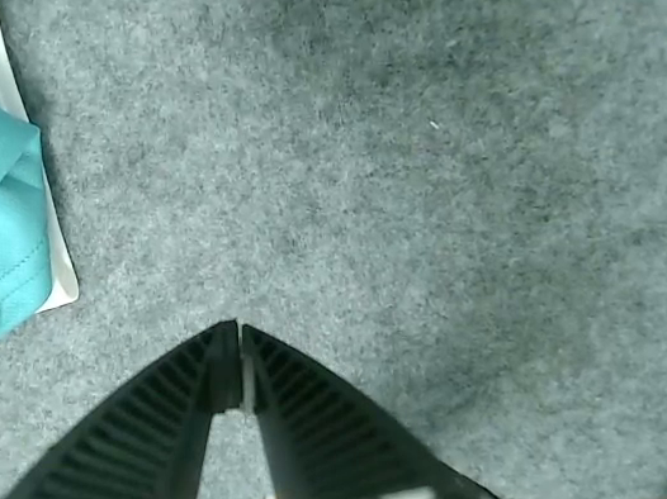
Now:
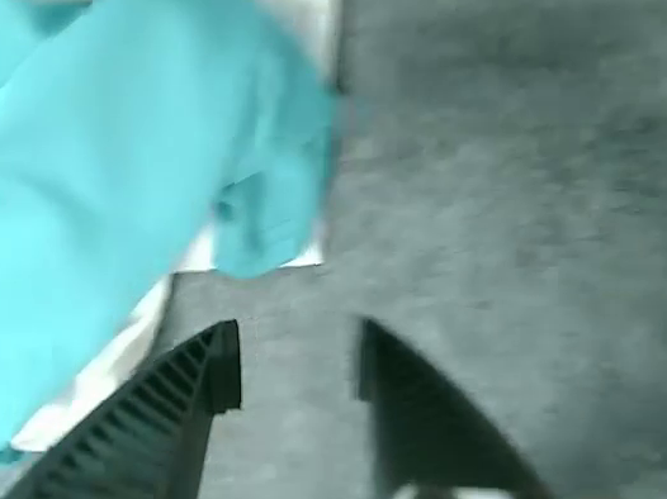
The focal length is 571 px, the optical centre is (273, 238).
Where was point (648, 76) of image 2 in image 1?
[369, 28]
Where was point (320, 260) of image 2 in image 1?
[72, 297]
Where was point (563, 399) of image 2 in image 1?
[359, 371]
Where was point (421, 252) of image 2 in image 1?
[183, 261]
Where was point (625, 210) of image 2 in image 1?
[376, 176]
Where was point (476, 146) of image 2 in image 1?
[208, 138]
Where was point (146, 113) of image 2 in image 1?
out of view
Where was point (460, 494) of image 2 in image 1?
on the gripper
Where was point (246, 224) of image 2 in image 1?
out of view
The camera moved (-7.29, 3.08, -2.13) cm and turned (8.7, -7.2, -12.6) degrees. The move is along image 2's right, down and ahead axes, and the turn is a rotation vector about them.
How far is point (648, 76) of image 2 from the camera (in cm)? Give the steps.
In image 1: (369, 28)
Lens distortion: small
Without the rotation = (369, 28) rotated by (-8.7, 7.2, 12.6) degrees = (473, 149)
Disparity in x = 473 - 648 = -175 px
Pixels from centre = 473 - 273 = 200 px
Depth = (focal length * move right - pixels from centre * move ahead) / disparity = (571 * (-7.29) - 200 * (-2.13)) / (-175) = (-4162.59 - (-426)) / (-175) = -3736.59 / (-175) = 21.4 cm
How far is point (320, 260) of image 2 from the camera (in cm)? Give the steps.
In image 1: (72, 297)
Lens distortion: small
Without the rotation = (72, 297) rotated by (-8.7, 7.2, 12.6) degrees = (129, 345)
Disparity in x = 129 - 320 = -191 px
Pixels from centre = 129 - 273 = -144 px
Depth = (focal length * move right - pixels from centre * move ahead) / disparity = (571 * (-7.29) - (-144) * (-2.13)) / (-191) = (-4162.59 - 306.72) / (-191) = -4469.31 / (-191) = 23.4 cm
